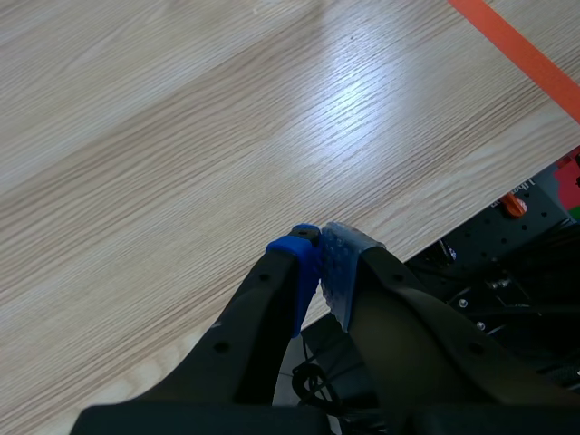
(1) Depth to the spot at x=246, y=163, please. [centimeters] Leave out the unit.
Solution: 25
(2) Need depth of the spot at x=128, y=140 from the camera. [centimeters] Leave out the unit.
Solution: 27
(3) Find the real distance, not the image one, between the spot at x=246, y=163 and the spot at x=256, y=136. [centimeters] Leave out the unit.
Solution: 2
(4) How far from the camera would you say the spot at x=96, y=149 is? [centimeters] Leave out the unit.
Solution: 27
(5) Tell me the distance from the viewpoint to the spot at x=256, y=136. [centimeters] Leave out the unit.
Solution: 25
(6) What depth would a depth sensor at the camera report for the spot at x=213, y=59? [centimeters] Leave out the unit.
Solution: 28
